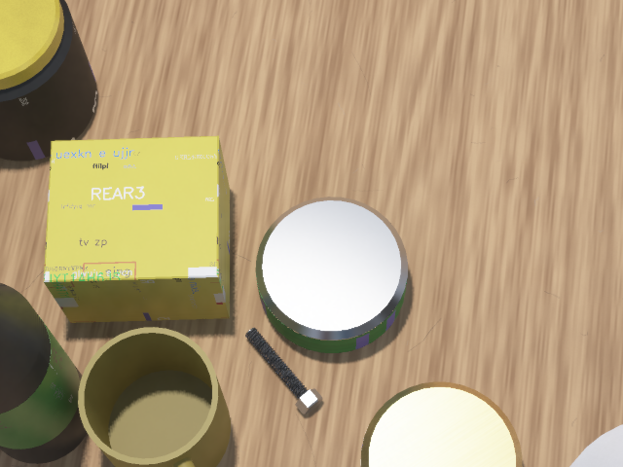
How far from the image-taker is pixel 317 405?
28.40 inches

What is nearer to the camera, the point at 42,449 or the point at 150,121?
the point at 42,449

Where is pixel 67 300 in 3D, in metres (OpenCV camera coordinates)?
(-0.133, 0.036, 0.705)

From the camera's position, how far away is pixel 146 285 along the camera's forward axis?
2.249 ft

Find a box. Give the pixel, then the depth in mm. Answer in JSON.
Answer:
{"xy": [138, 230], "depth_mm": 685}

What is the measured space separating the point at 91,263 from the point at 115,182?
4.7cm

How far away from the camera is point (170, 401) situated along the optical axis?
0.72 meters

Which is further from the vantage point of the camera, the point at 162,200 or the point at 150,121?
the point at 150,121

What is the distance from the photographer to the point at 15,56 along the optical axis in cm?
69.1

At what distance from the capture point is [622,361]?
28.70 inches

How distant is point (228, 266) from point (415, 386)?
0.13 metres

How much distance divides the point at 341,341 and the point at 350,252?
0.165 ft

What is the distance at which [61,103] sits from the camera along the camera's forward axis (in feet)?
2.42

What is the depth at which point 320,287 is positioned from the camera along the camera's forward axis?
712 mm

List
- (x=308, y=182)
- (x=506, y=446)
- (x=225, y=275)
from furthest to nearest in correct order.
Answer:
(x=308, y=182) → (x=225, y=275) → (x=506, y=446)

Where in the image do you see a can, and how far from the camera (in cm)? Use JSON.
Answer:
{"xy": [332, 274], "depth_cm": 71.5}

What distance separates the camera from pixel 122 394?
0.72 meters

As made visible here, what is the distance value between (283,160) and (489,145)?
0.407 ft

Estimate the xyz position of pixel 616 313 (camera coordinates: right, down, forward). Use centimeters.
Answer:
(17.5, 4.6, 73.9)
